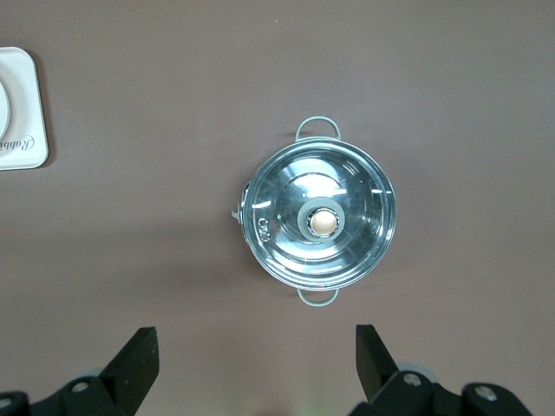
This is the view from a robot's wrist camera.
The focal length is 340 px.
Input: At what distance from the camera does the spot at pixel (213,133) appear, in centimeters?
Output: 63.5cm
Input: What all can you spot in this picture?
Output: There's a metal pot with a clear lid, part of a white object with rounded corners and a logo, and two black gripper fingers.
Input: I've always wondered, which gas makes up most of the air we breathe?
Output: Nitrogen
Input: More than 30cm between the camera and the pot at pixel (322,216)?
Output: Yes
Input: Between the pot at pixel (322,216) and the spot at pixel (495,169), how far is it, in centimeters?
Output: 39.9cm
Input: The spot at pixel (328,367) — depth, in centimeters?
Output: 68.7cm
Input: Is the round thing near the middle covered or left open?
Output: It's covered, with a see-through lid sitting on top.
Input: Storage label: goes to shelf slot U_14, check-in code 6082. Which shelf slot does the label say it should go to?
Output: The label says it should go to shelf slot U_14.
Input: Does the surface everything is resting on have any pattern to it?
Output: No, it's a plain greyish-brown surface with only soft shadows and reflections.
